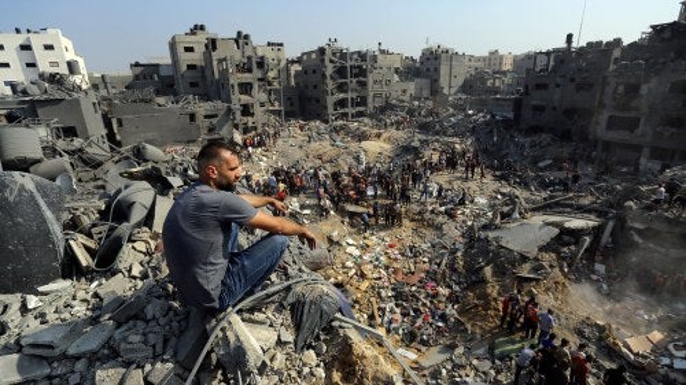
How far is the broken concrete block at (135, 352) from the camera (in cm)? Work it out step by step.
Edges: (118, 351), (153, 352)
Real size ≈ 35.3 cm
Apparent size = √((153 - 118)² + (352 - 351)²) = 35 px
Focal length ≈ 370 px
Depth = focal length × real size / apparent size = 370 × 35.3 / 35 = 373.2 cm
